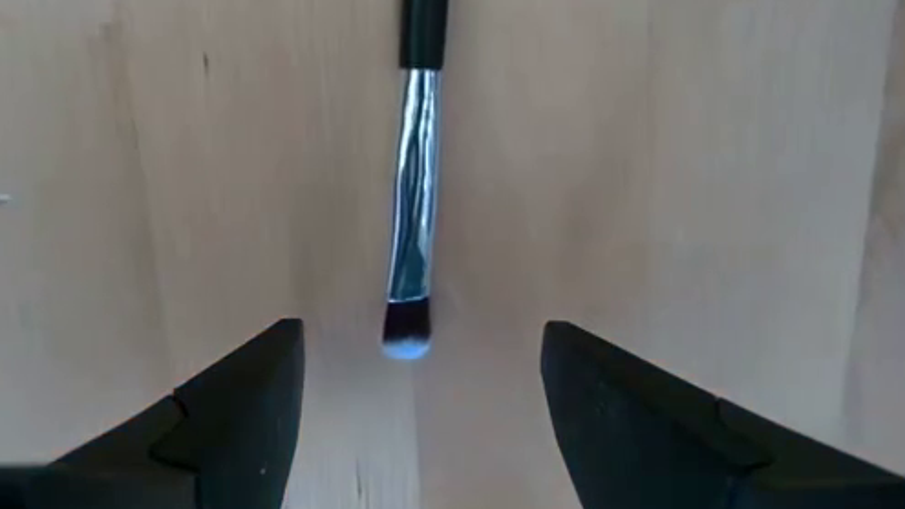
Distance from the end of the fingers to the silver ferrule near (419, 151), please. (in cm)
3.5cm

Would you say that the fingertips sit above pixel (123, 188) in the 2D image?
no

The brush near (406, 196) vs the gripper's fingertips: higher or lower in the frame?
higher

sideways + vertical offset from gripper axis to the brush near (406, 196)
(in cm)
0.5cm left; 2.6cm up

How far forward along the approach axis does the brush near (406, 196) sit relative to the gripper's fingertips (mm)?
9mm

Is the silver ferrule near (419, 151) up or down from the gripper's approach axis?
up

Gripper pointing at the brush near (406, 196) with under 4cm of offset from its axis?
yes

